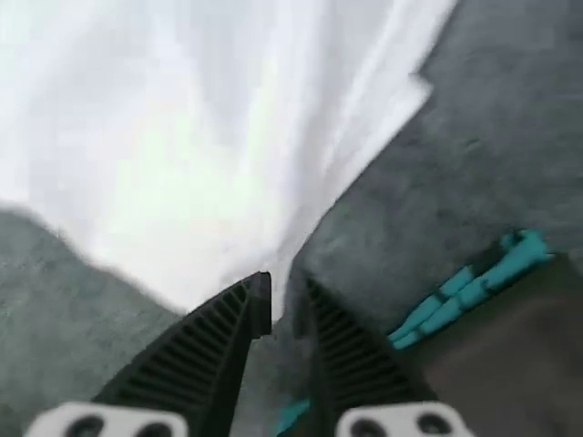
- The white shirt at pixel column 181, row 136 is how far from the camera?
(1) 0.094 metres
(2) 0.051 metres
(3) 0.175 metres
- (3) 0.175 metres
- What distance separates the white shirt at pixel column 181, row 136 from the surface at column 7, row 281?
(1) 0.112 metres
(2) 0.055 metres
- (1) 0.112 metres
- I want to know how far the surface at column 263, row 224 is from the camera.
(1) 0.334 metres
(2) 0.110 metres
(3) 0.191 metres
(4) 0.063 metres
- (3) 0.191 metres
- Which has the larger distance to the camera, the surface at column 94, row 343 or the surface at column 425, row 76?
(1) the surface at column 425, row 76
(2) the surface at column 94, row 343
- (2) the surface at column 94, row 343
